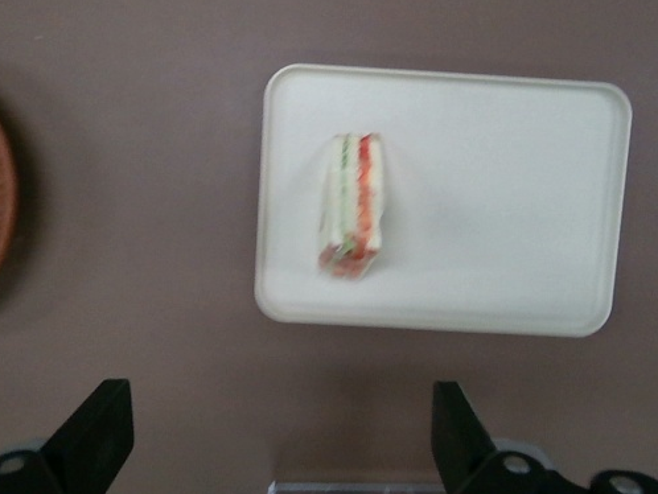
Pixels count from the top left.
Q: Sideways move to line up with the tray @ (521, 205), please. Answer in cm. Roughly is fine. Reply in plain English.
A: Estimate: 22cm to the right.
Q: Gripper needs to face the sandwich. What's the shift across and up/down? Answer in cm. Roughly is fine. Reply in plain English.
A: 4cm to the right and 2cm up, then it's aligned.
Q: Along the direction of approach, how far does the sandwich lie ahead of the tips? Answer in cm. Roughly is fine. Reply in plain English.
A: Something like 30cm.
Q: How far in front of the tool tip does the tray sit along the approach axis, ignoring sideways offset? Answer in cm. Roughly is fine. Reply in plain English.
A: About 38cm, forward only.
